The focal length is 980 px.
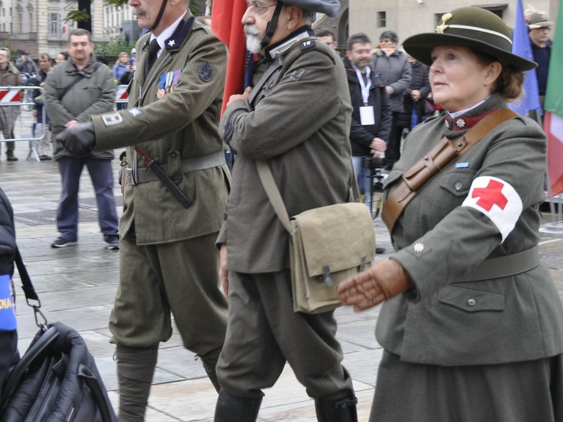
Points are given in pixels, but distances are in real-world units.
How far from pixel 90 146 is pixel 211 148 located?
0.79m

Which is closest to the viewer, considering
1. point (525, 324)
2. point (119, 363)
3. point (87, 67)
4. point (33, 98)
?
point (525, 324)

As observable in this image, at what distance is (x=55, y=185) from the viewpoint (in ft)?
48.4

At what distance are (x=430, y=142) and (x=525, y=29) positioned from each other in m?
7.74

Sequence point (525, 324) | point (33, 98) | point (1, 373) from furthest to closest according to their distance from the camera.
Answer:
point (33, 98) > point (525, 324) > point (1, 373)

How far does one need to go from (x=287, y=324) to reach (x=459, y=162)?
96 centimetres

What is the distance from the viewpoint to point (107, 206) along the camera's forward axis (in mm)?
9768

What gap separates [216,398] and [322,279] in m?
1.84

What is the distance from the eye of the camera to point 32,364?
2.57m

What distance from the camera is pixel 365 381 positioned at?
548cm

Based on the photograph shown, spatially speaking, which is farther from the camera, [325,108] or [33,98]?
[33,98]

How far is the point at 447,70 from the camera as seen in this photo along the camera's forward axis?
10.3 feet

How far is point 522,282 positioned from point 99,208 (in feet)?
23.9

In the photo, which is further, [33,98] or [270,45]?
[33,98]

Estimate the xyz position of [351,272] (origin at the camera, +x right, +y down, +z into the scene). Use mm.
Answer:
(252, 224, 3572)

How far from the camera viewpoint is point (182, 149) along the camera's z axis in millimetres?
4253

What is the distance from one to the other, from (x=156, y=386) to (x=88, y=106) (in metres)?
5.17

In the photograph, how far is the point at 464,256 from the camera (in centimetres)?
278

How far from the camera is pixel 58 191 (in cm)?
1390

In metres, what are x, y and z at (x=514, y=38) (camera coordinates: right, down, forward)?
(2.53, -1.88, 10.65)

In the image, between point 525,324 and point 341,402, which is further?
point 341,402

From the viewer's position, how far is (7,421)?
7.91 ft

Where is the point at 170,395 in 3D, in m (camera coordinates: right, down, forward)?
(-0.59, 0.98, 5.24)
